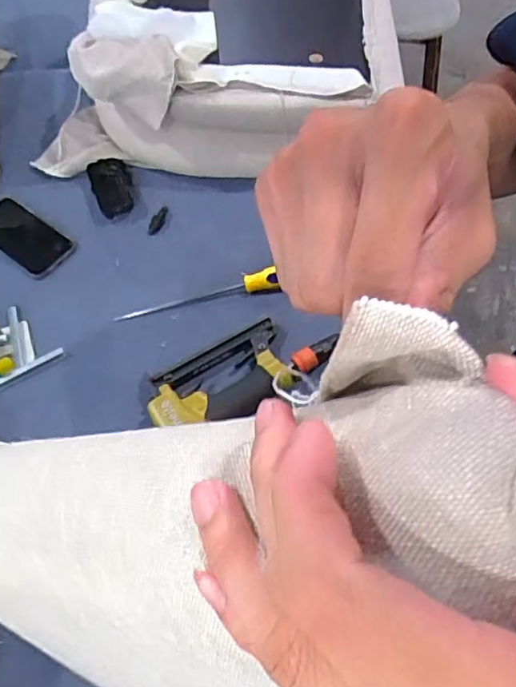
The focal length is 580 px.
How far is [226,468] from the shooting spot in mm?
179

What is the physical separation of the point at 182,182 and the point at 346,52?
392 millimetres

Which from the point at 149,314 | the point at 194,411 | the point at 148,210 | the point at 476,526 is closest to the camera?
the point at 476,526

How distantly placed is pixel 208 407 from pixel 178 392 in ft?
0.165

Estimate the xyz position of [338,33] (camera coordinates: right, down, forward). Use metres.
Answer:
(0.138, -0.532, 0.976)

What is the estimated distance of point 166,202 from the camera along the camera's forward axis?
88.1cm

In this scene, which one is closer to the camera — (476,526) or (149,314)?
(476,526)

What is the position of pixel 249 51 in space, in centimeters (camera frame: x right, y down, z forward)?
(-1.5, -46.9, 91.7)

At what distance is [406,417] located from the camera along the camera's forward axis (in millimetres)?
143

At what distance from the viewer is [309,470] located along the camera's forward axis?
0.129 meters

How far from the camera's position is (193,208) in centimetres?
87.5

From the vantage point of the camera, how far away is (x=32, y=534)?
0.255 m

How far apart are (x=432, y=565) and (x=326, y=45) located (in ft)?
3.355

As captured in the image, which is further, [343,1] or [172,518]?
[343,1]

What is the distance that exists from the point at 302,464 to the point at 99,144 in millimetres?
910

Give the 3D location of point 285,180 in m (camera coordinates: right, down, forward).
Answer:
(0.009, -0.056, 0.196)

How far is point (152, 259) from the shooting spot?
0.834 m

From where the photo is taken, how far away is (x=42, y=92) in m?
1.035

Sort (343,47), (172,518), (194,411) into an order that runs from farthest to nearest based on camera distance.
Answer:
1. (343,47)
2. (194,411)
3. (172,518)

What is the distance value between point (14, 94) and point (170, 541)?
43.20 inches

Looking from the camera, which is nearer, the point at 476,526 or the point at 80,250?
the point at 476,526

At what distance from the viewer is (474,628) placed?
106 millimetres

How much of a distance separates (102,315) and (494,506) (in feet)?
2.356
